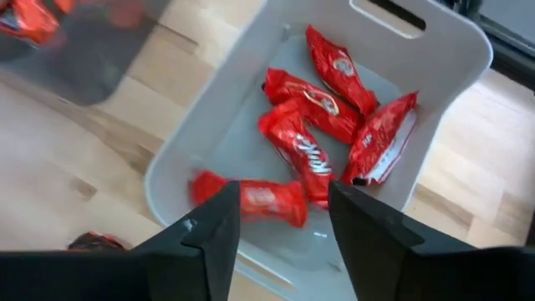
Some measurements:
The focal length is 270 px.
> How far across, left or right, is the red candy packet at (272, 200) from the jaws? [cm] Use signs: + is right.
-0.7
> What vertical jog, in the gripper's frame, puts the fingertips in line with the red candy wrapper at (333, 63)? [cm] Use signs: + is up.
4.3
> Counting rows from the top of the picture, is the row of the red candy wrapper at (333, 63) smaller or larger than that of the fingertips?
smaller
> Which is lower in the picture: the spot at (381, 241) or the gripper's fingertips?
the spot at (381, 241)
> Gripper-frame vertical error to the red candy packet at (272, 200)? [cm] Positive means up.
-4.2
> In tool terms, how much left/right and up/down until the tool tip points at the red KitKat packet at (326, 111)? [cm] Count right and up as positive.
3.6, 0.8
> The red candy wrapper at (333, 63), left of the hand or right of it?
right
